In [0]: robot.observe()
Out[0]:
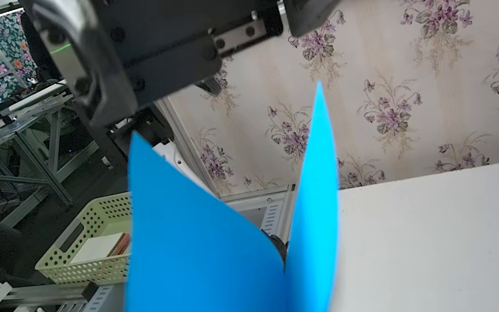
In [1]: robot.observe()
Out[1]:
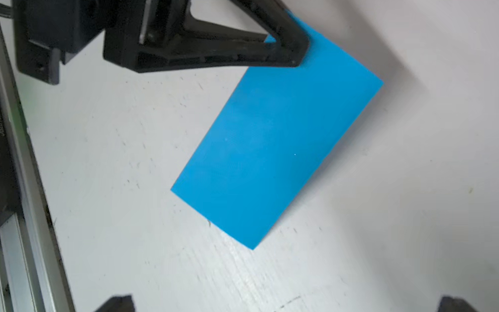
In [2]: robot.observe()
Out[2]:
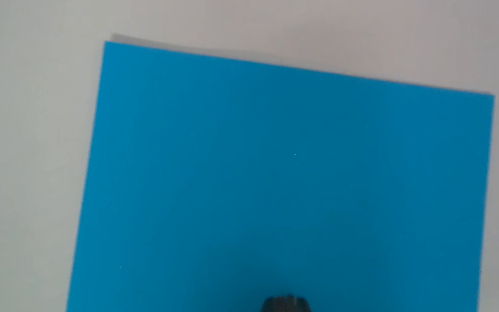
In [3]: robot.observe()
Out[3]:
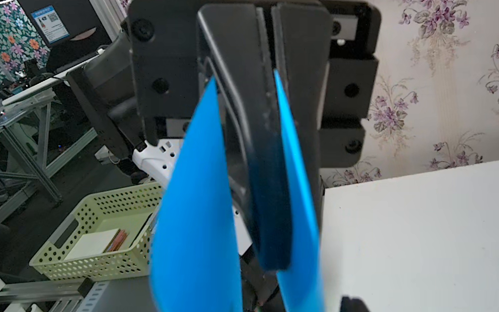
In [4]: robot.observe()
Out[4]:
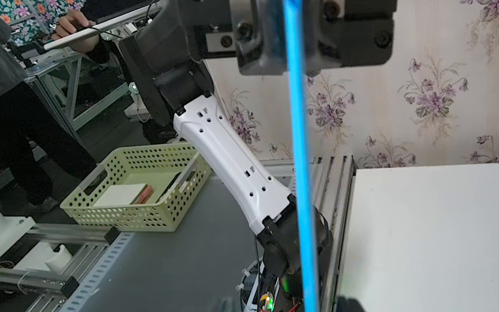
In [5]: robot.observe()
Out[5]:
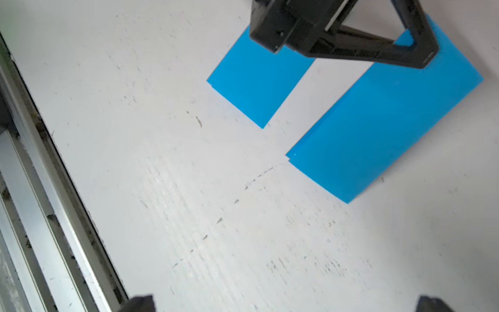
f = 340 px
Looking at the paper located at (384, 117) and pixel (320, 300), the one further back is pixel (320, 300).
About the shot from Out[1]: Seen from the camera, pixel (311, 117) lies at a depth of 17.3 cm.
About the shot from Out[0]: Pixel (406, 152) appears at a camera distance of 69.2 cm.
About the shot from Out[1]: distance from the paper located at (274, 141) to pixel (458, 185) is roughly 9.6 cm
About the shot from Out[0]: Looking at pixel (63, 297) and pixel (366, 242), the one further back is pixel (63, 297).
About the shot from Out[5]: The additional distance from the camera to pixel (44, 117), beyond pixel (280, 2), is 19.1 cm.
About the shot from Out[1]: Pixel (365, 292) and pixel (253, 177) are 8.0 cm apart.
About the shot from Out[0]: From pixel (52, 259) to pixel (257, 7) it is 86.8 cm.
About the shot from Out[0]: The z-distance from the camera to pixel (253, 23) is 18.2 cm.
